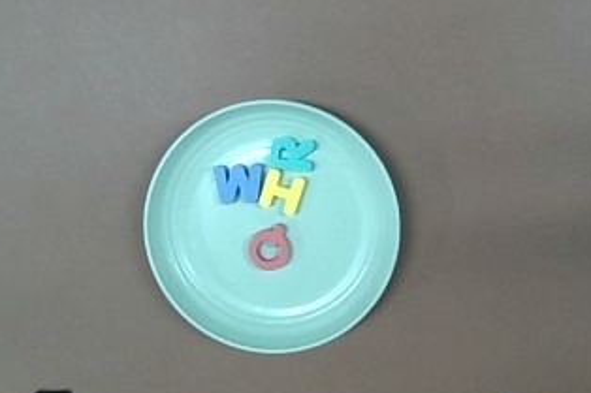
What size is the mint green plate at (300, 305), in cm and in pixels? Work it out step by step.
Actual size ≈ 20.2 cm
Opposite edges: (143, 226), (399, 226)
Apparent size = 399 - 143 = 256 px
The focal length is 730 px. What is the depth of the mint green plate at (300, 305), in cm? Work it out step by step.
Depth = focal length × actual size / apparent size = 730 × 20.2 / 256 = 57.6 cm
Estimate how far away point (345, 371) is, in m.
0.604
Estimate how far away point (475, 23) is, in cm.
57.2
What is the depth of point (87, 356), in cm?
61.1
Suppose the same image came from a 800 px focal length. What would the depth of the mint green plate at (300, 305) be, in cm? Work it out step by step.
Depth = focal length × actual size / apparent size = 800 × 20.2 / 256 = 63.1 cm
